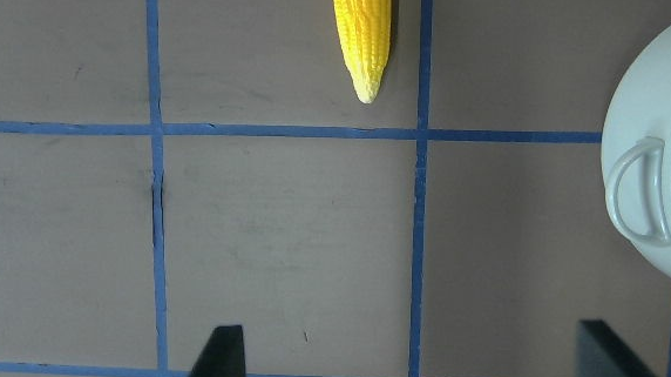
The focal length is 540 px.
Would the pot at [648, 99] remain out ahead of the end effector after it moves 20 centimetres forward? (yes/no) Yes.
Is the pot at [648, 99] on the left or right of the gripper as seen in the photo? Right.
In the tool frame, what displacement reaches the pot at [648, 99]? 19.4 centimetres right, 6.2 centimetres up, 24.0 centimetres forward.
